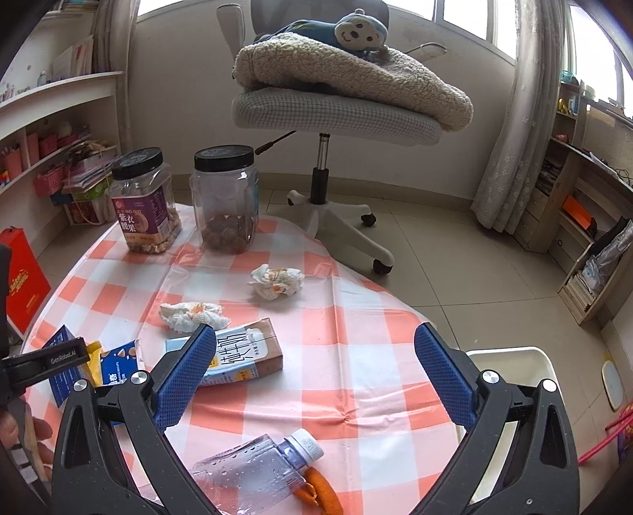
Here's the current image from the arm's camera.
What's the distance to the point at <436, 103> from the camera position (cm)?
About 39.8 cm
Work out how far the point at <376, 286> is from the camera's viewpoint. I need it in cm.
About 40.7 cm
need distance the point at <338, 435> to the point at <394, 177>
I need it in cm.
About 125.5 cm
